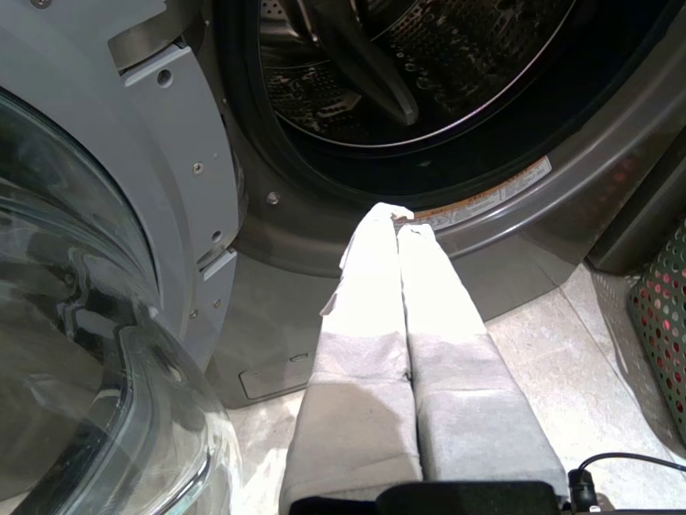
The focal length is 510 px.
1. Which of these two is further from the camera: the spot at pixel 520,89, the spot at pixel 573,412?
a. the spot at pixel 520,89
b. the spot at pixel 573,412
b
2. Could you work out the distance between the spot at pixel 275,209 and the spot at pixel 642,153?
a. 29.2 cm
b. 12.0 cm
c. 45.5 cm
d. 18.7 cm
c
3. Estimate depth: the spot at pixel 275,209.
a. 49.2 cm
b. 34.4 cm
a
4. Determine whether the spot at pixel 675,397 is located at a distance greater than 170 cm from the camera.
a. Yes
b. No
b
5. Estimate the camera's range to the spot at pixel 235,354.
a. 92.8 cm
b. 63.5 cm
b
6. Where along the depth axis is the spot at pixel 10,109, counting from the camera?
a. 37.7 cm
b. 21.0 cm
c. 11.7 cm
b
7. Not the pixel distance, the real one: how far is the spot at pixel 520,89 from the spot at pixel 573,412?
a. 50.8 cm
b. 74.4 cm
a
